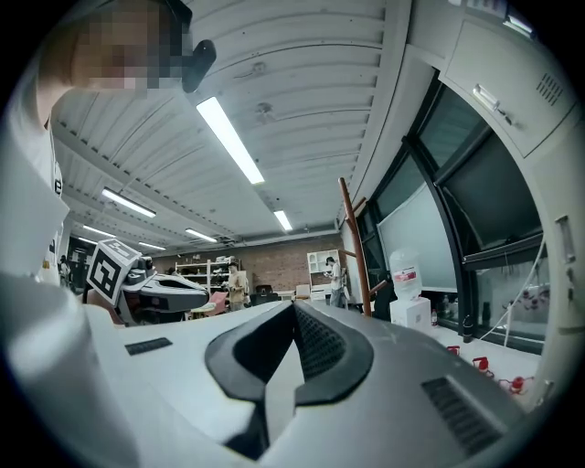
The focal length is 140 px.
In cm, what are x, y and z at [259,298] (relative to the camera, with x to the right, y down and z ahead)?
(-66.5, 124.8, 240.0)

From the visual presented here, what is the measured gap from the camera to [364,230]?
11.765ft

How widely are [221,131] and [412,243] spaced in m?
2.692

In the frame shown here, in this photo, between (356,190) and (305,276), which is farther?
(305,276)

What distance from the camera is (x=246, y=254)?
508.4cm

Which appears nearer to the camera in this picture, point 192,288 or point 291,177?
point 192,288

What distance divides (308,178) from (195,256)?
5.297 metres

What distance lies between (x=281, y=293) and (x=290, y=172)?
3682 millimetres

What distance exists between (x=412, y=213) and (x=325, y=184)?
1.675 meters

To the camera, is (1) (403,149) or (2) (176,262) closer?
(1) (403,149)

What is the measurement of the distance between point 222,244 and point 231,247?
1.249 feet

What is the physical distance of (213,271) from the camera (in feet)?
14.643

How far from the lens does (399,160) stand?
5.059 feet

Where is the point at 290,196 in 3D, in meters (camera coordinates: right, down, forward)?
(-0.095, -0.795, 3.029)

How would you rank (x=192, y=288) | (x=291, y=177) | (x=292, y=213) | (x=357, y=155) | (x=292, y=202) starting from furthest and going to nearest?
(x=292, y=213), (x=292, y=202), (x=291, y=177), (x=357, y=155), (x=192, y=288)

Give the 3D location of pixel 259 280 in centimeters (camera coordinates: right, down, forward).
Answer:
(-128.9, 175.1, 478.0)

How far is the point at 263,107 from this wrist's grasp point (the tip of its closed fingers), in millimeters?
1462

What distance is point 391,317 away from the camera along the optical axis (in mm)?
1098

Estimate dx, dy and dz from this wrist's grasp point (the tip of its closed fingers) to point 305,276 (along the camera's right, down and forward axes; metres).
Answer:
(0.397, 1.474, 4.488)

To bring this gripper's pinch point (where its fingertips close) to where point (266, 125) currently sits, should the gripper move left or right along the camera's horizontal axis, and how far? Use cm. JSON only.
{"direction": "left", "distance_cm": 32.7}

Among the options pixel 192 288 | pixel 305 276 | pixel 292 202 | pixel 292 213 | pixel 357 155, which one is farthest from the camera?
pixel 305 276

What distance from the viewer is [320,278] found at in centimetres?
435.9

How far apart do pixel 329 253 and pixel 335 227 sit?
3.208ft

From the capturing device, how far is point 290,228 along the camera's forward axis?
3.820m

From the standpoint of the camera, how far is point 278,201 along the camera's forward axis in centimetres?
316.2

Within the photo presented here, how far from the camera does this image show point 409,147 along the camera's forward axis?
3.929ft

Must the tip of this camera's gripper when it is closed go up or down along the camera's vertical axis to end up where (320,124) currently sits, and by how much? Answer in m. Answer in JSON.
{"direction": "up", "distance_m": 1.394}
